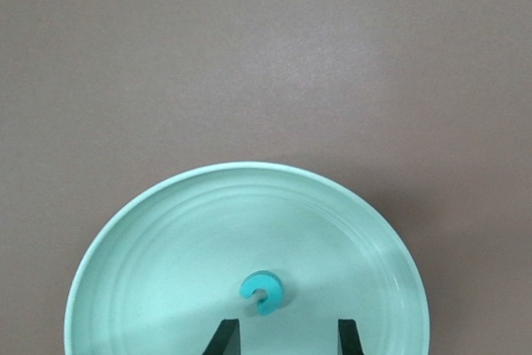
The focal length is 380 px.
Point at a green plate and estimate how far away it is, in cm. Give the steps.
Position in the image: (163, 272)
Endpoints: (70, 294), (424, 294)
Span in the image = 424 - 70 = 354 px
Real span ≈ 18.9 cm
Depth = focal length * real span / span in the image = 380 * 18.9 / 354 = 20.3 cm
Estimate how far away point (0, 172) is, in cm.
21.3
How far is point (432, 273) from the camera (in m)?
0.237
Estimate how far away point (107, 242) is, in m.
0.201
